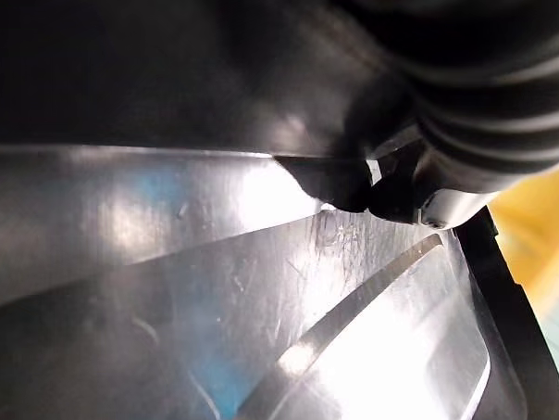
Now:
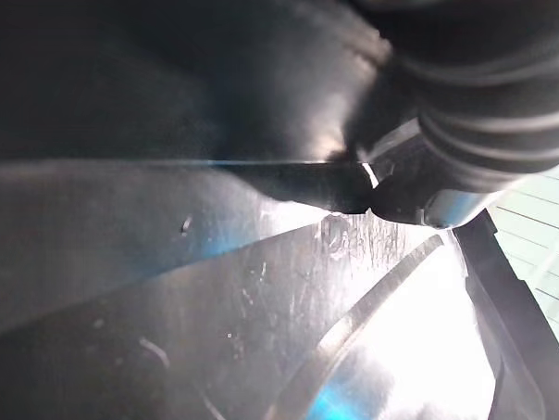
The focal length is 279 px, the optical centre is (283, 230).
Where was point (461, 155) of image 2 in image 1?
on the gripper
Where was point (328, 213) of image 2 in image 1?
moved
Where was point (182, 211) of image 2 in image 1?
moved
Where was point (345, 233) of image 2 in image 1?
moved
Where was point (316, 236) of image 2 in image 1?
moved
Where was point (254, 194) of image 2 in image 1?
moved
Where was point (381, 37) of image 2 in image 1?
on the gripper
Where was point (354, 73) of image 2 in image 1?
moved
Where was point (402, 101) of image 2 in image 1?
on the gripper
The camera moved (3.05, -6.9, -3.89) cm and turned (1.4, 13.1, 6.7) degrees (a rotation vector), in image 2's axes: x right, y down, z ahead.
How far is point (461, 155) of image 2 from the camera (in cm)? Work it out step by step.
Same point in image 1: it moves with the camera, so can't triangulate
Estimated depth ≈ 7.1 cm
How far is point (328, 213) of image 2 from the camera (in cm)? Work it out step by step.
Same point in image 1: it moved, so can't triangulate
Estimated depth ≈ 10.1 cm
